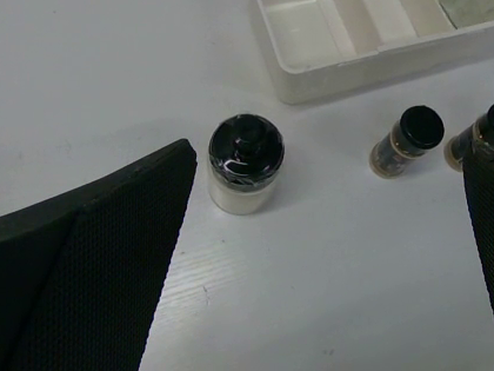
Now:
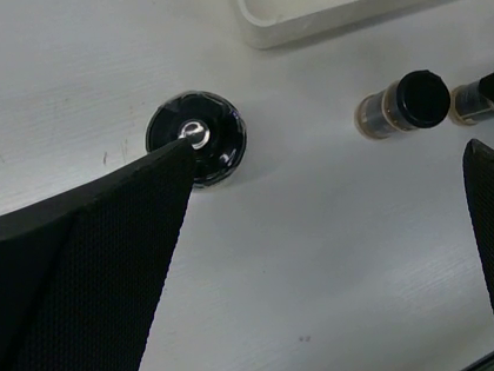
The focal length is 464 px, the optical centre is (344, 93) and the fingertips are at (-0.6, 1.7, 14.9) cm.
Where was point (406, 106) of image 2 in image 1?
[410, 133]
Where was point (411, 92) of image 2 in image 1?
[412, 120]
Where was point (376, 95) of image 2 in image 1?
[385, 137]
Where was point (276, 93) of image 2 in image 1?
[304, 139]
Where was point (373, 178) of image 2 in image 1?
[387, 211]
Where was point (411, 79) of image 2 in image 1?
[410, 112]
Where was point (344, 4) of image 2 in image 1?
[355, 59]
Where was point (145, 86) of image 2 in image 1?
[200, 131]
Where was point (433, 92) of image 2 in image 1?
[430, 120]
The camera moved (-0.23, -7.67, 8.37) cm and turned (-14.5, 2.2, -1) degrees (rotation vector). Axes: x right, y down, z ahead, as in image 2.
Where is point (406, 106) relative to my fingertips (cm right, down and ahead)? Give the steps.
Same point in image 1: (410, 133)
Lens distortion: small
Without the rotation = (410, 133) rotated by (14.5, -2.2, 1) degrees = (393, 16)
Disparity in y = 16 - 106 = -90 px
Pixels from centre = 16 - 93 = -77 px
Depth = (focal length * move down - pixels from centre * move ahead) / disparity = (464 * (-7.67) - (-77) * 8.37) / (-90) = (-3558.88 - (-644.49)) / (-90) = -2914.39 / (-90) = 32.4 cm
Right of the camera = (x - centre x) * depth / focal length = (406 - 344) * 32.4 / 464 = 4.3 cm
Down from the camera = (y - centre y) * depth / focal length = (106 - 93) * 32.4 / 464 = 0.9 cm
From the fingertips = (right, down, depth) - fingertips = (4.3, 0.9, 32.4) - (-0.6, 1.7, 14.9) = (4.9, -0.8, 17.5) cm
Between the fingers? no
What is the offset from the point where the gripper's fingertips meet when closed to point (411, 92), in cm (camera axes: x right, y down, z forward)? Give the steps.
Same point in image 1: (412, 120)
Lens distortion: small
Without the rotation = (412, 120) rotated by (14.5, -2.2, 1) degrees = (395, 3)
Disparity in y = 3 - 92 = -89 px
Pixels from centre = 3 - 93 = -90 px
Depth = (focal length * move down - pixels from centre * move ahead) / disparity = (464 * (-7.67) - (-90) * 8.37) / (-89) = (-3558.88 - (-753.3)) / (-89) = -2805.58 / (-89) = 31.5 cm
Right of the camera = (x - centre x) * depth / focal length = (411 - 344) * 31.5 / 464 = 4.5 cm
Down from the camera = (y - centre y) * depth / focal length = (92 - 93) * 31.5 / 464 = -0.1 cm
From the fingertips = (right, down, depth) - fingertips = (4.5, -0.1, 31.5) - (-0.6, 1.7, 14.9) = (5.1, -1.8, 16.6) cm
Between the fingers? no
